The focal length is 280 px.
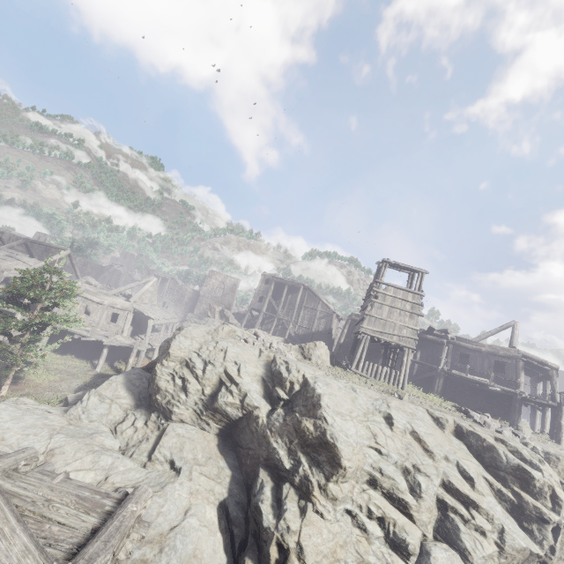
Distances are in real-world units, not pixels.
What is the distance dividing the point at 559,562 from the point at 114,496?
16921mm

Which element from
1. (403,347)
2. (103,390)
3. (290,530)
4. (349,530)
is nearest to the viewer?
(290,530)

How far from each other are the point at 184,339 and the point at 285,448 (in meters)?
7.06

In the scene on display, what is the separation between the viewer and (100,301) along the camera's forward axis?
2564 centimetres

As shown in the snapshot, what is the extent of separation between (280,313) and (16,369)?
28067mm

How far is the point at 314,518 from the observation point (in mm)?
8477

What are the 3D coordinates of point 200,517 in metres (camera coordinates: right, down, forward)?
(-2.62, 7.56, 9.05)

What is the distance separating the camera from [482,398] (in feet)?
72.5

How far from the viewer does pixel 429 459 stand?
411 inches

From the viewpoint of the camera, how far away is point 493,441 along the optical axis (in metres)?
12.3

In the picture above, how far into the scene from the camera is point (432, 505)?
9.61 metres

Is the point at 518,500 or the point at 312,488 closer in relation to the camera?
the point at 312,488

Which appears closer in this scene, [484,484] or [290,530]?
[290,530]

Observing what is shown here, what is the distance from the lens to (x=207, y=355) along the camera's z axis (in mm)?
13438

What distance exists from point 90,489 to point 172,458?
6.68m

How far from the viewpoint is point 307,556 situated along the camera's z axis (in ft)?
25.6

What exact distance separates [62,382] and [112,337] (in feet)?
17.8

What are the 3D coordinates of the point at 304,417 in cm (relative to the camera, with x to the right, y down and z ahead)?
(83, 500, 1042)

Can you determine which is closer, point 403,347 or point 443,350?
point 403,347

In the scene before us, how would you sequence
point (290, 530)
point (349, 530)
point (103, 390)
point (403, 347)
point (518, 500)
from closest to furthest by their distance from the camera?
point (290, 530)
point (349, 530)
point (518, 500)
point (103, 390)
point (403, 347)

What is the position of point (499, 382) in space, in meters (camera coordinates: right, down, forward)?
(16.86, 7.83, 21.89)

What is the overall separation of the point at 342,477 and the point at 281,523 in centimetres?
224

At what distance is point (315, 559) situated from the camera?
25.7 ft
